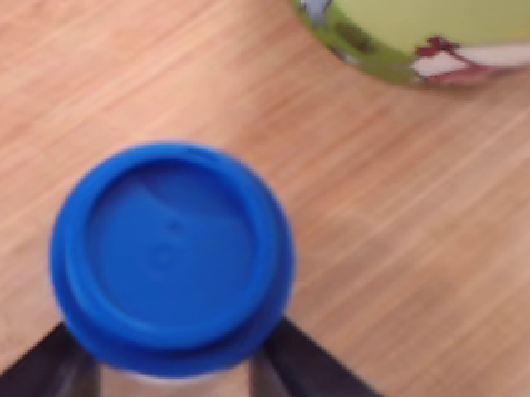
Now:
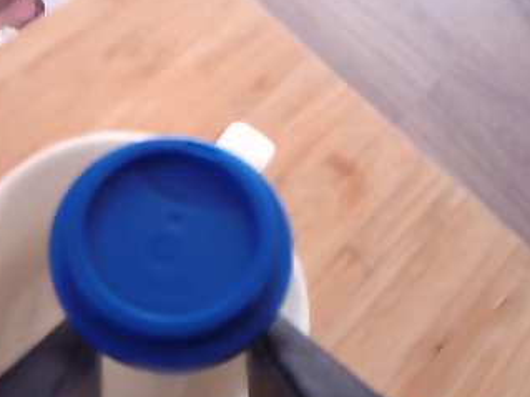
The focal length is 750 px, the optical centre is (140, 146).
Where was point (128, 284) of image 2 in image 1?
moved
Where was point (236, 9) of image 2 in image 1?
out of view
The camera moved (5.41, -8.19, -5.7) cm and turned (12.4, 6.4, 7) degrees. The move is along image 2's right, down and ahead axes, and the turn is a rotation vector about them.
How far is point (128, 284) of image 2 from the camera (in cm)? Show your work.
Same point in image 1: it moved, so can't triangulate
Depth: about 9.9 cm
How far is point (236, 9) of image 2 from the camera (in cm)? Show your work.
Same point in image 1: out of view, so can't triangulate
Depth: about 31.1 cm
